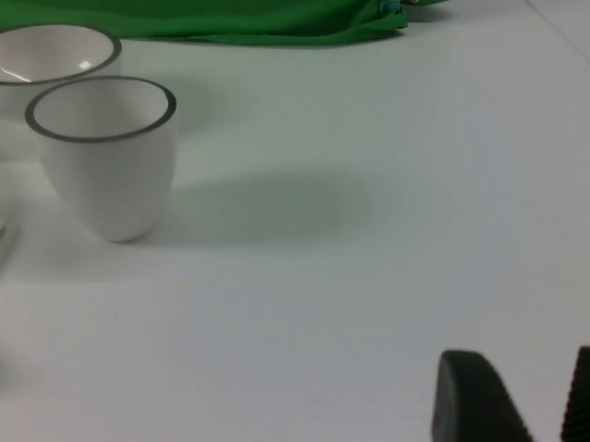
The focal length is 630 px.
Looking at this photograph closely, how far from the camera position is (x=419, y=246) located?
37.2 cm

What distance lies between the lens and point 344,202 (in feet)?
1.341

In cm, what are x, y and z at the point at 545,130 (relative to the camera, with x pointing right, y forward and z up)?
(19.0, 48.4, 6.9)

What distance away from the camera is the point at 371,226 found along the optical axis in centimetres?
38.8

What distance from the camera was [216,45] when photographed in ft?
2.005

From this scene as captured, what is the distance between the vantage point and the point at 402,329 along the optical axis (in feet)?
1.049

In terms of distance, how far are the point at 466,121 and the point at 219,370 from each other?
0.299 m

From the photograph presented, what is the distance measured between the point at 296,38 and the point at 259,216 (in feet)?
0.919

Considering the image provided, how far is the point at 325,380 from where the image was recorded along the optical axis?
0.963 ft

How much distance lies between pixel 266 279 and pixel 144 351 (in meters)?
0.078

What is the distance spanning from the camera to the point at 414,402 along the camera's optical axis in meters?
0.284

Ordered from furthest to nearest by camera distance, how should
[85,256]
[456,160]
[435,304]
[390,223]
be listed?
[456,160] > [390,223] > [85,256] > [435,304]

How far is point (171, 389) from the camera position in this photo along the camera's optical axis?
289mm

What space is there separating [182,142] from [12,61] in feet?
0.470

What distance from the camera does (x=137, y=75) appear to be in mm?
559

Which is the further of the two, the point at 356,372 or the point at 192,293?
the point at 192,293

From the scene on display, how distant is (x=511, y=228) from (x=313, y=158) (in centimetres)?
14.2

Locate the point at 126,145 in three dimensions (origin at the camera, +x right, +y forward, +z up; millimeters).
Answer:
(-85, 322, 38)

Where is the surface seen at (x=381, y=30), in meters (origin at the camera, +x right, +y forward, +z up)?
(0.085, 0.626, 0.187)

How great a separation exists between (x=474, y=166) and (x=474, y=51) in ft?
0.685

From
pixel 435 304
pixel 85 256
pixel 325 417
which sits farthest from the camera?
pixel 85 256

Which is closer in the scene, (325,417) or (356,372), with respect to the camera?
(325,417)
